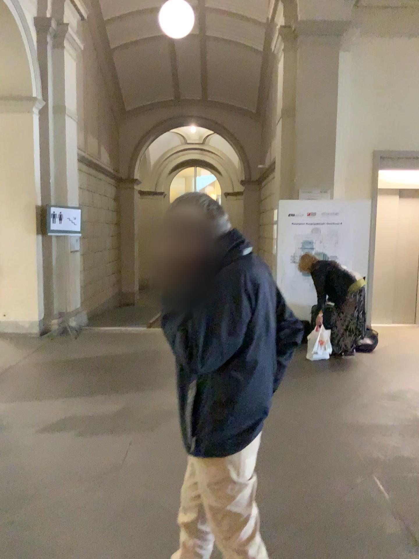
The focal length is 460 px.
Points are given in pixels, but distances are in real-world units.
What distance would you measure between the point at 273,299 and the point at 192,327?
295 millimetres

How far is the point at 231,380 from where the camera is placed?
1.44 metres

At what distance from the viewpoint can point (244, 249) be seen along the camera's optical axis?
153 cm

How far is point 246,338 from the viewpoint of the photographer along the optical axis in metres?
1.42

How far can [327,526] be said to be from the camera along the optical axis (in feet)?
7.93

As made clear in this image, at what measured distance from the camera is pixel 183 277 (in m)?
1.49

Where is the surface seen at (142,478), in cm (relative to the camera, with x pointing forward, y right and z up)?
(284, -42, -123)

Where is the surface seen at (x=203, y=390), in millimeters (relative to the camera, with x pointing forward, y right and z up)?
(1467, -23, -356)

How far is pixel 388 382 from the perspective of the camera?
15.6 feet

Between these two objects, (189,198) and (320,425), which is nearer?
(189,198)

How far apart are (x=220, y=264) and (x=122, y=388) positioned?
324 centimetres

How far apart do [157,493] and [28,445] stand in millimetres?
1133

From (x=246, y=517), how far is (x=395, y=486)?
5.44 feet

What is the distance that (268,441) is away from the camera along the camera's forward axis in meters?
3.38

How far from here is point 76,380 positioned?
182 inches

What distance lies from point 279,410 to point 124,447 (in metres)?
1.41

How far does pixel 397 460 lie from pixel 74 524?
6.79 ft

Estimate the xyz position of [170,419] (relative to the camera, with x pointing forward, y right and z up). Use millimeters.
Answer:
(3729, -322, -1134)

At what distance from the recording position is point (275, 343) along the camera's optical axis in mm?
1587
